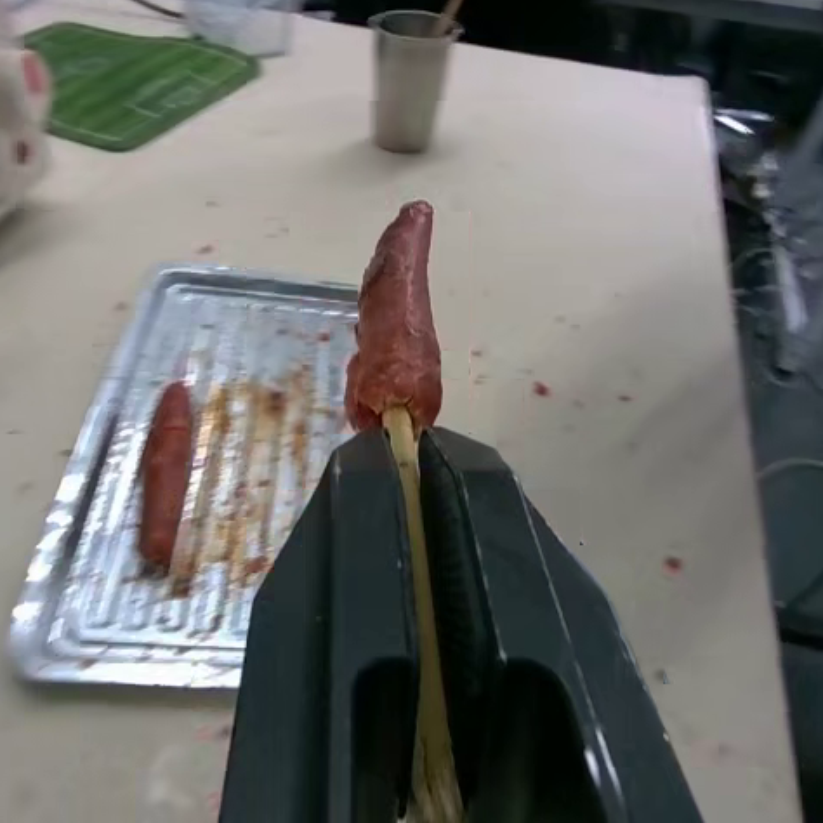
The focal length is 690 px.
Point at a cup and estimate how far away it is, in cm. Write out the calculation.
Position in the image: (410, 80)
Opposite edges: (373, 83), (445, 81)
Size in pixels = sqrt((445 - 373)^2 + (83 - 81)^2) = 72 px
Physical size: about 5.1 cm
Distance from the camera = focal length * physical size / size in pixels = 690 * 5.1 / 72 = 48.9 cm
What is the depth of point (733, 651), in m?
0.236
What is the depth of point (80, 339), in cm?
33.6
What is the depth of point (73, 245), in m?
0.397
